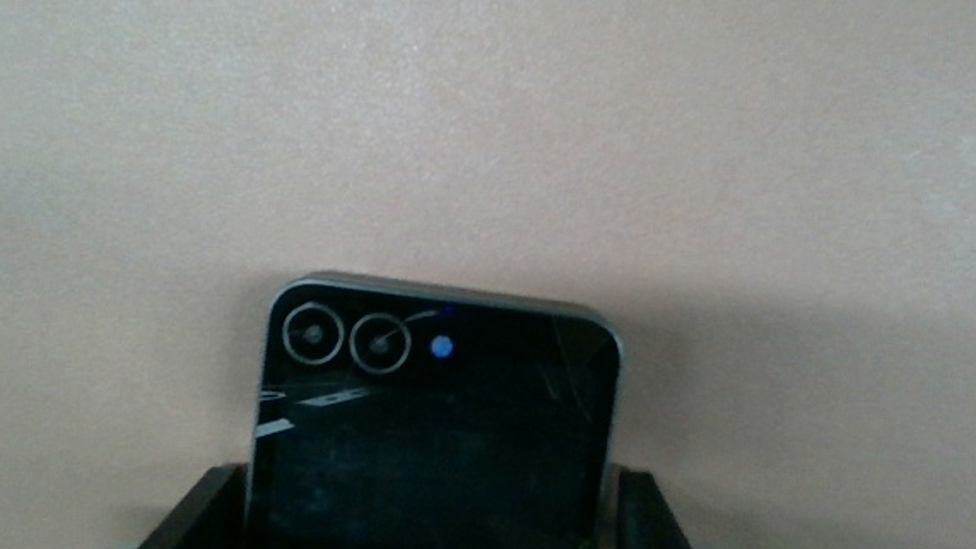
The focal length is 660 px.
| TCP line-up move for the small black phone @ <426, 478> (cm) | left 0.0 / up 1.7 |
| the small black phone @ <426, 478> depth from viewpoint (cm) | 13.2 |
